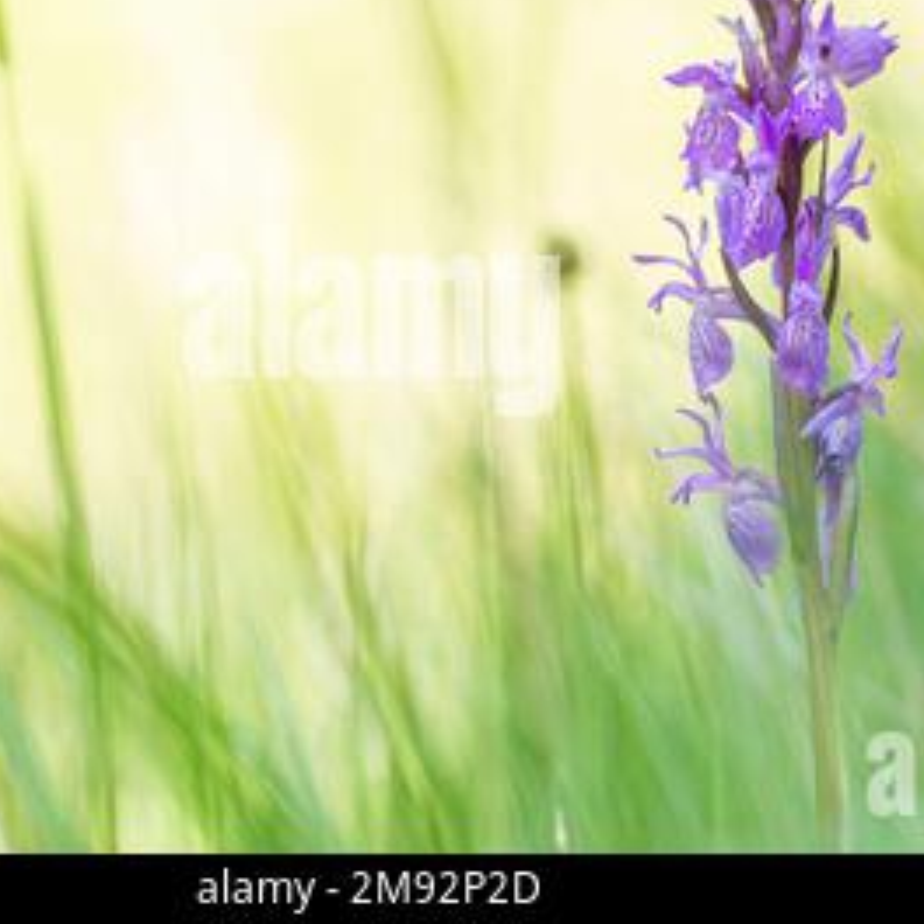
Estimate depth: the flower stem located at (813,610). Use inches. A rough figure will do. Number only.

17

